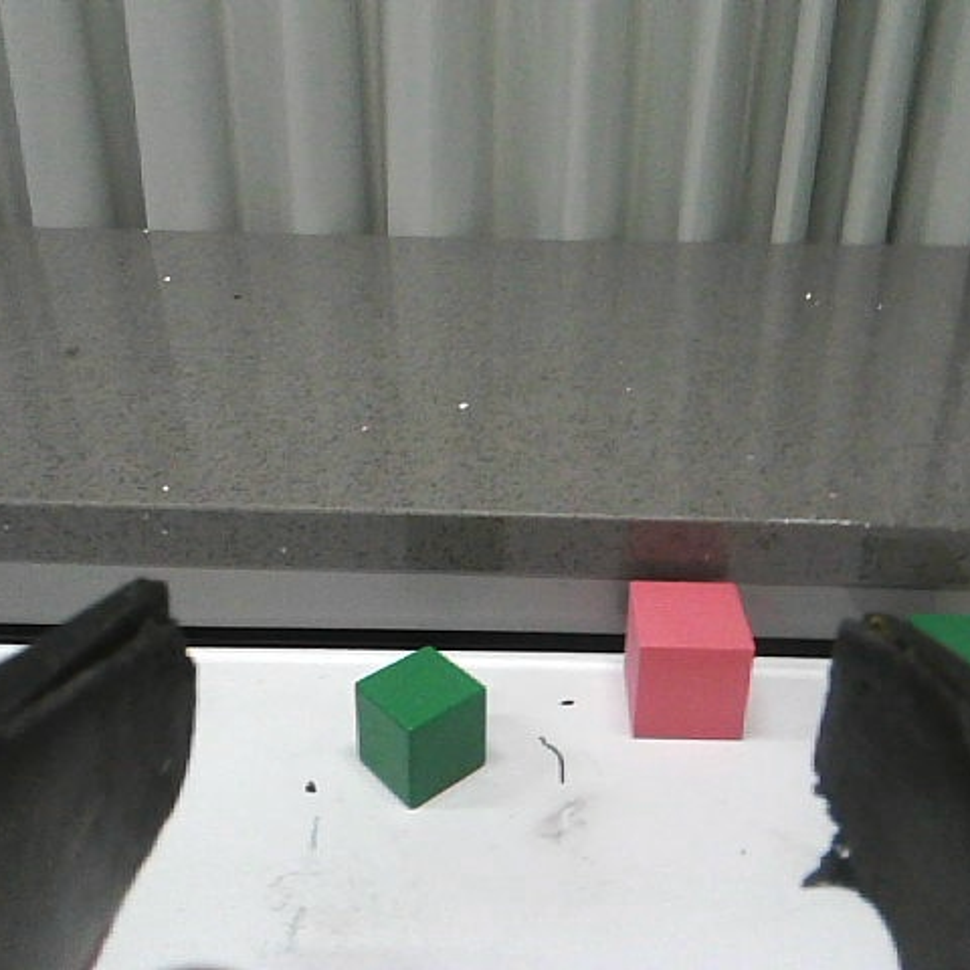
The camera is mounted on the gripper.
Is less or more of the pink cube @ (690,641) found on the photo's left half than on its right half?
less
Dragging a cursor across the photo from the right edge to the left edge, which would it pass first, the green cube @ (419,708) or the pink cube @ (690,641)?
the pink cube
